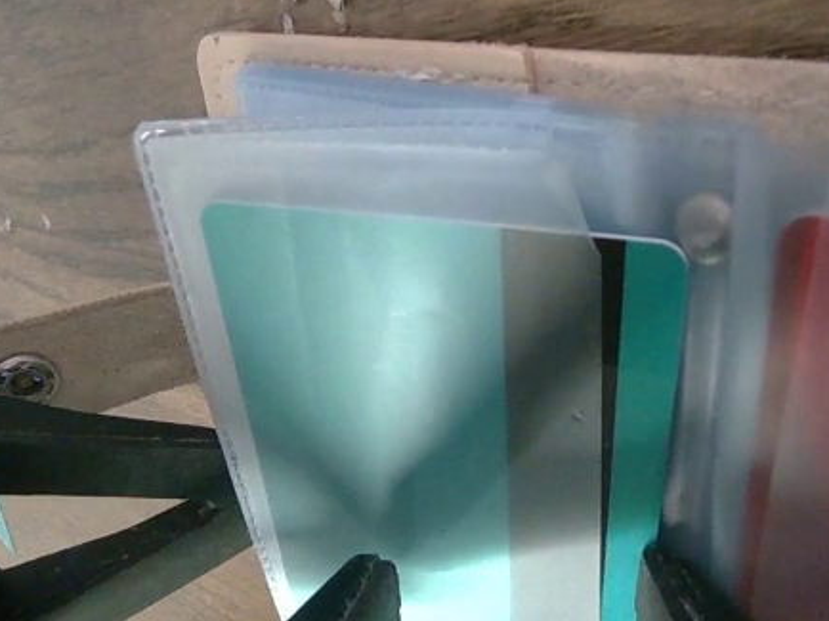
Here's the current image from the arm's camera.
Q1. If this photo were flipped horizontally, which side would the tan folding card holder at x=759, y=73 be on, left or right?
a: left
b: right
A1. a

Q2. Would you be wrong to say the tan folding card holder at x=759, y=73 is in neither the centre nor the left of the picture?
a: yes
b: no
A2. b

